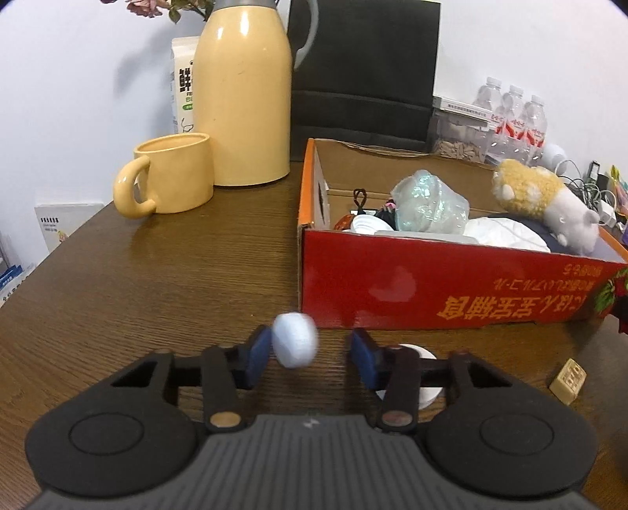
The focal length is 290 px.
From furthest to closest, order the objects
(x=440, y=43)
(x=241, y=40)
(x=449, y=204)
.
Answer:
(x=440, y=43) → (x=241, y=40) → (x=449, y=204)

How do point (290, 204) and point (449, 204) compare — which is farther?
point (290, 204)

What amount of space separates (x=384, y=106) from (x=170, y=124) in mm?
472

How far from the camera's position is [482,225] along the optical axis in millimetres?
236

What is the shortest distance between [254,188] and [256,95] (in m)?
0.122

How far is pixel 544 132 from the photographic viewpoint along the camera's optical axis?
44.7 centimetres

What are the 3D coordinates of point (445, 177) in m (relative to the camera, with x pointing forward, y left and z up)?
(0.340, -0.173, 0.109)

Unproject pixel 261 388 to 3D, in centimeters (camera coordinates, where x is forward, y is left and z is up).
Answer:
(14.4, 2.7, -6.7)

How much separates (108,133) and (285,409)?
2.605 ft

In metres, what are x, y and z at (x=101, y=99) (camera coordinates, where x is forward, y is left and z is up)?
(0.519, 0.541, 0.419)

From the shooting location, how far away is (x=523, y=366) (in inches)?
5.99

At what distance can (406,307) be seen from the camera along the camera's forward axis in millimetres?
166

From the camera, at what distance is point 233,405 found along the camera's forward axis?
6.6 centimetres

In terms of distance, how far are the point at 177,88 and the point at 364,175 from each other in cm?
32.1

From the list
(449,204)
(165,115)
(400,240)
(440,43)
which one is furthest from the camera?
(165,115)

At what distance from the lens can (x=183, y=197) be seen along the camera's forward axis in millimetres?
301

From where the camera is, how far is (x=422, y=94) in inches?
15.87

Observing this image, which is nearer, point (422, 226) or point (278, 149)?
point (422, 226)

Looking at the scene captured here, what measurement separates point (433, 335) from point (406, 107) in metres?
0.397

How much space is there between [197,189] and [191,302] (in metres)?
0.167

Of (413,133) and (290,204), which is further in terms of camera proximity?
(413,133)

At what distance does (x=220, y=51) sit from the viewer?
0.272 m

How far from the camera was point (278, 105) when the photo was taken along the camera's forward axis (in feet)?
1.118
